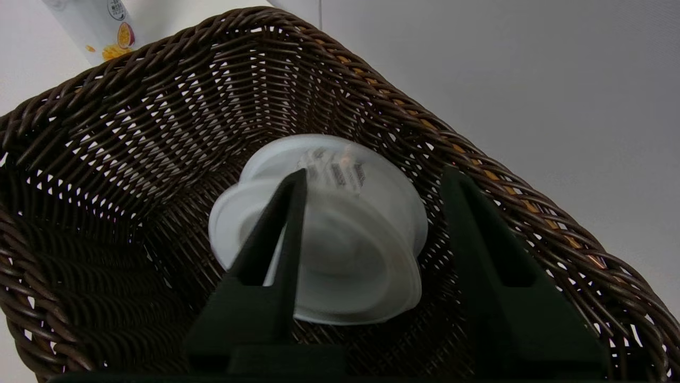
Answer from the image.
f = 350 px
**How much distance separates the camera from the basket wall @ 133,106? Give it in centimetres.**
Roughly 19.8 centimetres from the viewpoint.

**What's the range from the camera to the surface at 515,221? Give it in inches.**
Maybe 6.9 inches.

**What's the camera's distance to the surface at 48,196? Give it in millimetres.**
The surface at 48,196 sits about 180 millimetres away.

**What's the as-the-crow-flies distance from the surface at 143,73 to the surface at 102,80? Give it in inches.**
About 0.8 inches, straight-line.

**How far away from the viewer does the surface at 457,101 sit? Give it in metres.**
Approximately 0.286 metres.

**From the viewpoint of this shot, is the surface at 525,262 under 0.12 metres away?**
yes

